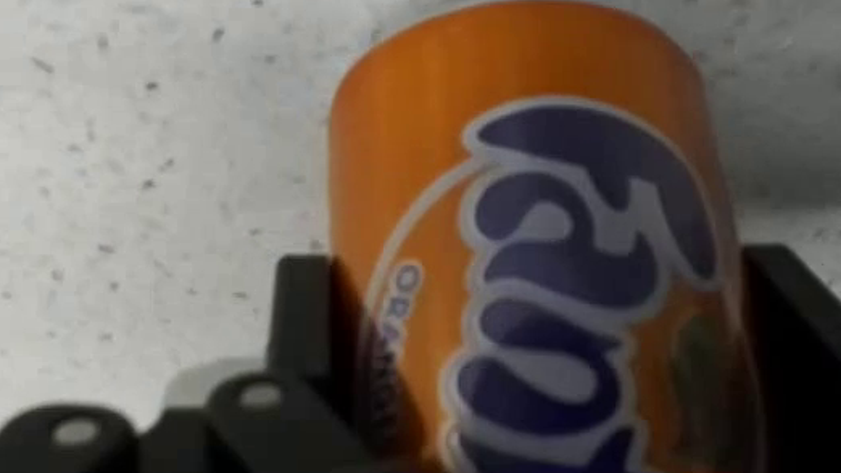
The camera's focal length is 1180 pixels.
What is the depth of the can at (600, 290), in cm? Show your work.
True size: about 4.9 cm
Opposite edges: (355, 341), (741, 262)
Size in pixels = sqrt((741 - 355)^2 + (341 - 262)^2) = 394 px
Distance = focal length * true size / size in pixels = 1180 * 4.9 / 394 = 14.7 cm
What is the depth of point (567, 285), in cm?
13.4
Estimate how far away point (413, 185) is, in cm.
15.0
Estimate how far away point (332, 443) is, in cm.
11.2
